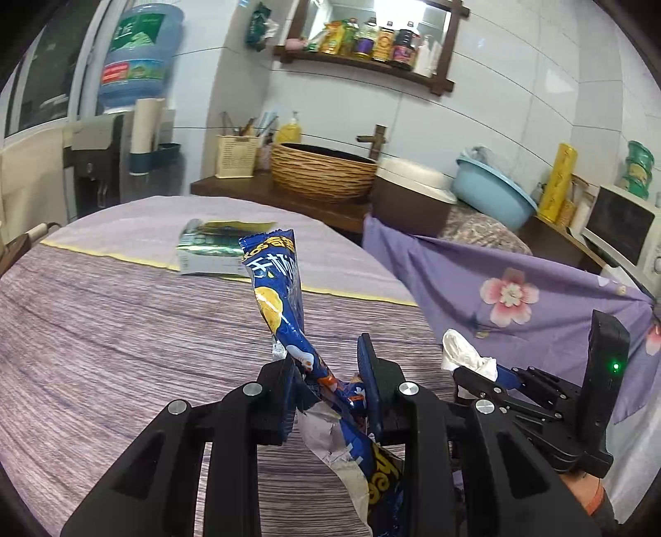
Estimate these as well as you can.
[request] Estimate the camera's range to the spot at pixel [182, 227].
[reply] 41.8 cm.
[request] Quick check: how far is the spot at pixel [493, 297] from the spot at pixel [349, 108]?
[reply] 90.4 cm.
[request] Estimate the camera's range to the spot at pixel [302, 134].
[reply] 98.2 cm.
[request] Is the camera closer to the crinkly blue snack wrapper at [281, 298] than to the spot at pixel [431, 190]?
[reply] Yes.
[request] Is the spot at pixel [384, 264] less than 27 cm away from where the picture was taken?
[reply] No.
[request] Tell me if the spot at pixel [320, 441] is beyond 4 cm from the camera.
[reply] Yes.
